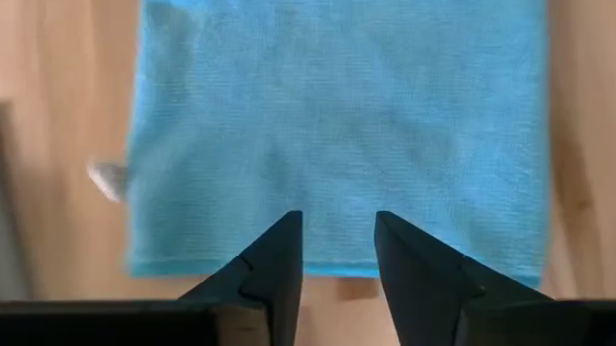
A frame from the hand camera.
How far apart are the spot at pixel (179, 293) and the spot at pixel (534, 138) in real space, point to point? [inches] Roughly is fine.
Around 7 inches, point to point.
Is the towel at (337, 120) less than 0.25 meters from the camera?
Yep.
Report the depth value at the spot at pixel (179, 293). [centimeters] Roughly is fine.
It's 17 centimeters away.
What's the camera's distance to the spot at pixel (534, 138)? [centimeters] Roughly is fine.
About 16 centimeters.
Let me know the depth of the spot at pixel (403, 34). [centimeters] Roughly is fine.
Approximately 17 centimeters.
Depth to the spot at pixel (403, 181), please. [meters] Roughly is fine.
Looks like 0.17 meters.
